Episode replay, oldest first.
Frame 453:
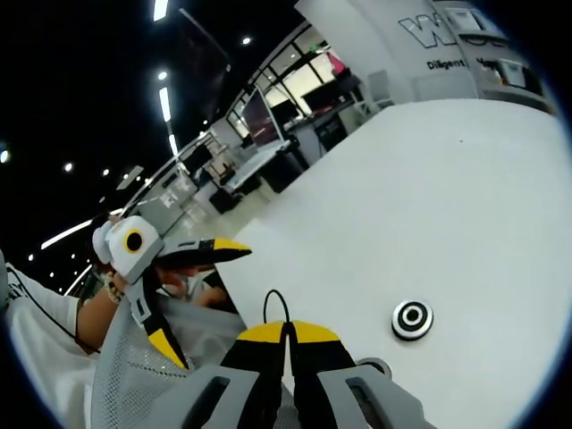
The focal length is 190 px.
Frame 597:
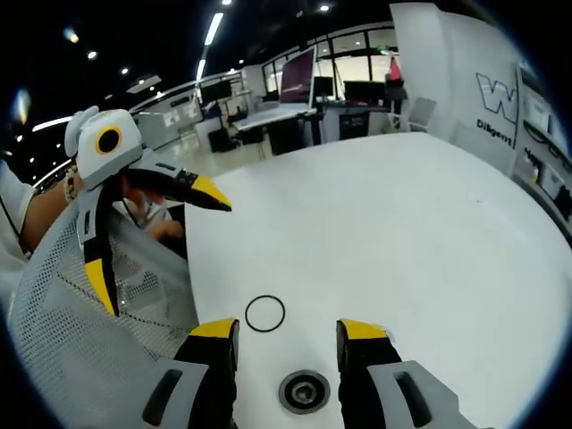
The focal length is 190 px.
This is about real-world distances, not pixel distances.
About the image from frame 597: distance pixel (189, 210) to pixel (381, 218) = 373 mm.
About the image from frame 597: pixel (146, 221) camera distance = 513 mm.
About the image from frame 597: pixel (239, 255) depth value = 256 mm.
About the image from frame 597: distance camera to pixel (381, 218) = 279 mm.
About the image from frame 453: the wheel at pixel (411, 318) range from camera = 134 mm.
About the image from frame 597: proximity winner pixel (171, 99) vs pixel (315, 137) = Pixel (315, 137).
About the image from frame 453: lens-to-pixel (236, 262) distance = 428 mm.
